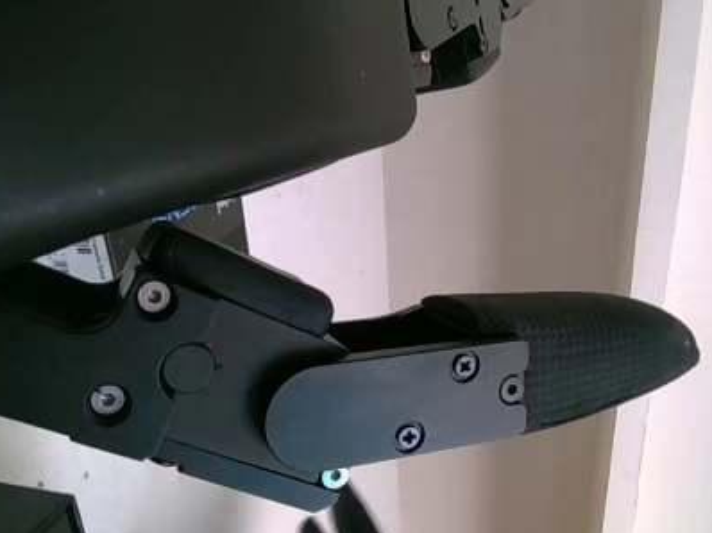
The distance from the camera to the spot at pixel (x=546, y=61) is 38 cm.
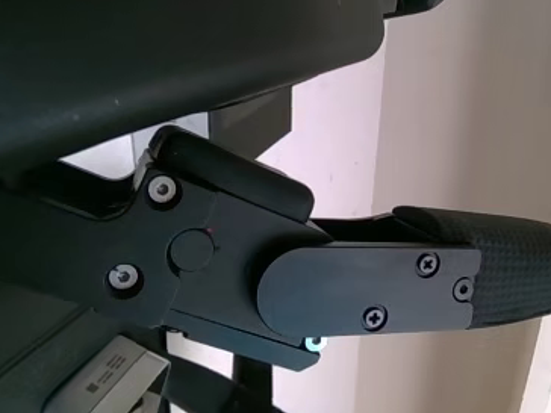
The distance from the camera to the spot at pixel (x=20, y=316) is 15 cm.
